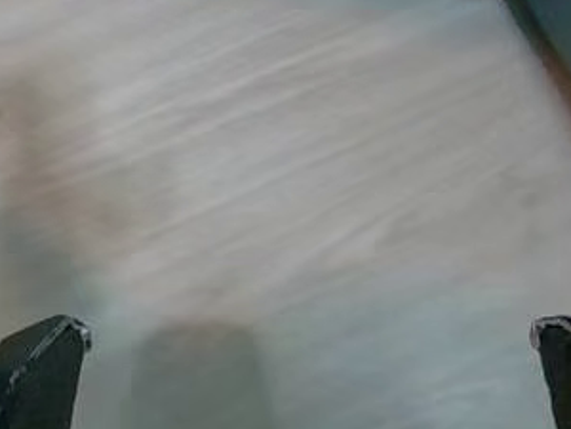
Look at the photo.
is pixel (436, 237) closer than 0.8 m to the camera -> yes
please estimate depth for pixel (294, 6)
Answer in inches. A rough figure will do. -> The camera is 23 in from pixel (294, 6).
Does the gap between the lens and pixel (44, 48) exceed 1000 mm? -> no
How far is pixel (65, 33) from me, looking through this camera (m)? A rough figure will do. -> It's about 0.56 m away.
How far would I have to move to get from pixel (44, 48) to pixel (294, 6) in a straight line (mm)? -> I'd say 186 mm.
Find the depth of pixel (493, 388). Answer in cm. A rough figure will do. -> Its depth is about 53 cm.
